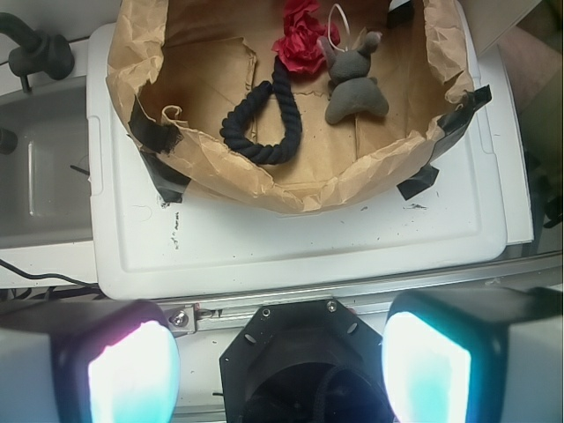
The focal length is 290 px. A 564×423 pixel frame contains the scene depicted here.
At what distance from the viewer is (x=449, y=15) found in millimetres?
174

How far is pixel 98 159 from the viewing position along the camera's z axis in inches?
11.38

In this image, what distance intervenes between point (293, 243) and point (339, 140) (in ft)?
0.365

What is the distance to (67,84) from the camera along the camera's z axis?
0.309m

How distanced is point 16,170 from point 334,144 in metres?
0.366

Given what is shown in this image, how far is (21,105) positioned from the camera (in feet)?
1.029

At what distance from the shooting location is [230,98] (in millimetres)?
288

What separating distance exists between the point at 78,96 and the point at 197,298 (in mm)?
263

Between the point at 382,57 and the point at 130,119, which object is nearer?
the point at 130,119

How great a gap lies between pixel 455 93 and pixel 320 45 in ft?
0.428

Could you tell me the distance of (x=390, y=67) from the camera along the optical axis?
285 millimetres

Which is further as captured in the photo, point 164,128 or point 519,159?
point 519,159

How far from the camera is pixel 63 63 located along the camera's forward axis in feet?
0.979

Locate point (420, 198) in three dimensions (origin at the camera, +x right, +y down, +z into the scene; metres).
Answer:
(0.150, -0.017, 0.281)

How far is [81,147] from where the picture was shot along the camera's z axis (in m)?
0.319

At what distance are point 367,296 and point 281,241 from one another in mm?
98

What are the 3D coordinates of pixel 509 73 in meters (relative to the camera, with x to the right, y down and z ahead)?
(0.261, -0.154, 0.284)

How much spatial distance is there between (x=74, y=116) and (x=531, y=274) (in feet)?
1.743

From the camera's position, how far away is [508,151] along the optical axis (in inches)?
11.07

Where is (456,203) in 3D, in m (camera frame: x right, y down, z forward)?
(0.187, -0.013, 0.280)

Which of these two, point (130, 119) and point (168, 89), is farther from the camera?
point (168, 89)
